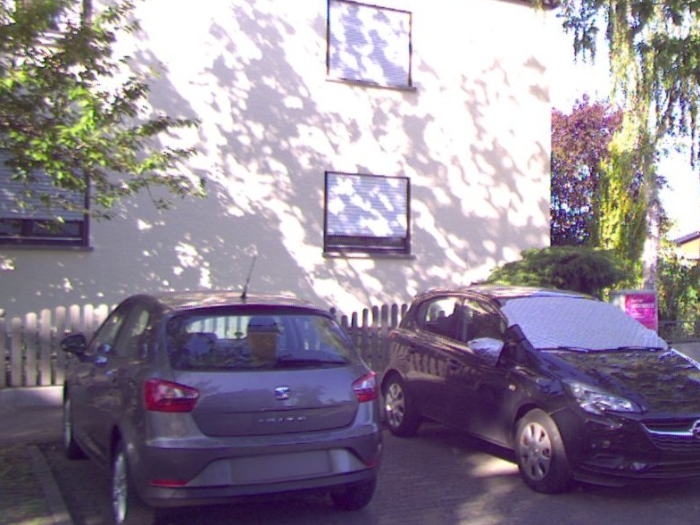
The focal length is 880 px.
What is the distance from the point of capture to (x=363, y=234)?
48.6ft

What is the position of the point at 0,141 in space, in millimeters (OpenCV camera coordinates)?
(-3975, -1345, 10702)

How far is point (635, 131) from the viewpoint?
47.3 ft

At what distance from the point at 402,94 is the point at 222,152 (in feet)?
10.7

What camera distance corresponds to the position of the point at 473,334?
23.3 feet

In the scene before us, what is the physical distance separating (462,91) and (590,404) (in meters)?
10.2

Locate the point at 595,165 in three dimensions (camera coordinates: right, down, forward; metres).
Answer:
(6.18, -2.35, 21.48)

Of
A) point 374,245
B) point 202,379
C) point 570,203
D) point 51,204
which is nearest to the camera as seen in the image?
point 202,379

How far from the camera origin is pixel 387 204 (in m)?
15.0

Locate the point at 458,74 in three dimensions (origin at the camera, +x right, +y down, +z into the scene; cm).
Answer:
(195, -321, 1548)

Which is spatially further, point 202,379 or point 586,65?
point 586,65

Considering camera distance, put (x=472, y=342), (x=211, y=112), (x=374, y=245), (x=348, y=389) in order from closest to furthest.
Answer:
(x=348, y=389) → (x=472, y=342) → (x=211, y=112) → (x=374, y=245)

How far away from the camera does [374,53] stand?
14.9m

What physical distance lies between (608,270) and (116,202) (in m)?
7.37

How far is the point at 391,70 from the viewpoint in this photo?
1501 centimetres

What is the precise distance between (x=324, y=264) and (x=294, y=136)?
2.04 m

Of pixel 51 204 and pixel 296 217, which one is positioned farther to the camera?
pixel 296 217

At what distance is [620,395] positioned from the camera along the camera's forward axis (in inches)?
247

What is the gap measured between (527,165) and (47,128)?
877 cm

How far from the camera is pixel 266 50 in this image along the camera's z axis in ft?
46.2

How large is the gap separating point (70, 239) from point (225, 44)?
3.67m

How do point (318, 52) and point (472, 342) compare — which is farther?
point (318, 52)

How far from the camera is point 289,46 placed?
46.8 ft
